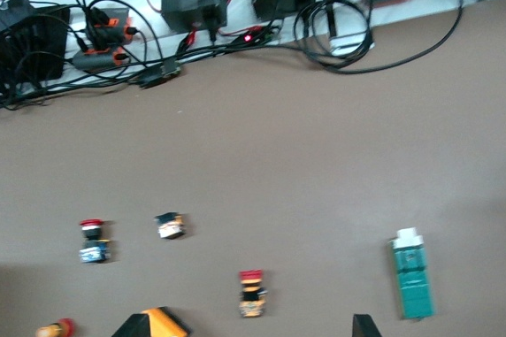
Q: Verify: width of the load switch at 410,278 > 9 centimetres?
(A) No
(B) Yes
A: A
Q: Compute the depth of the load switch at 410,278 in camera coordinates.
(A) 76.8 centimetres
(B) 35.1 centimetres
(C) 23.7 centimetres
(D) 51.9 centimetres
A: D
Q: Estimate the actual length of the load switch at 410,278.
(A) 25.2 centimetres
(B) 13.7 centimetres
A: B
